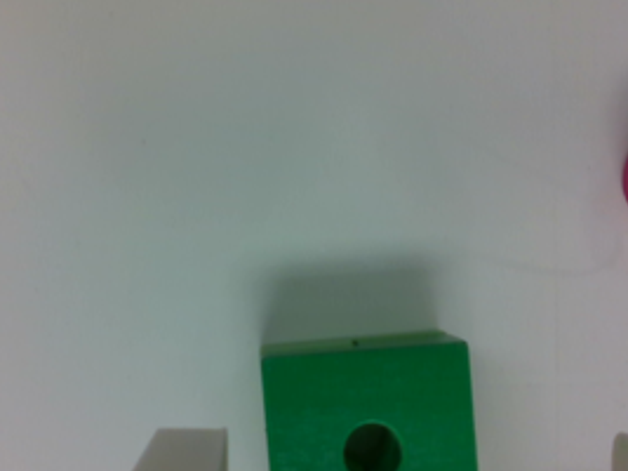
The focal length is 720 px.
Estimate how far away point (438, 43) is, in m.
0.232
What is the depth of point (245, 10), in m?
0.230
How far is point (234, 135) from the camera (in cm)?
23.2
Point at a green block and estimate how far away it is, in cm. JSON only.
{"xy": [372, 432], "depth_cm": 22.6}
